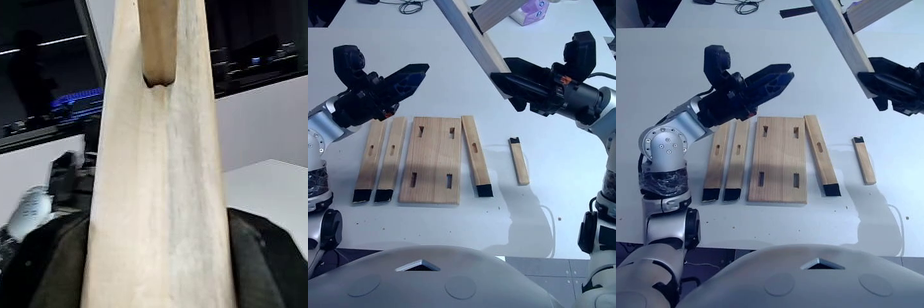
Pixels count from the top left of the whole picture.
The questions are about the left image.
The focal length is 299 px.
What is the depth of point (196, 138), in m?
0.098
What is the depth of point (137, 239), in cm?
8.5
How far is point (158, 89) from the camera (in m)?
0.107
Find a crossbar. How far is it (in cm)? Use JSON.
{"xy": [154, 5], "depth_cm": 8.6}
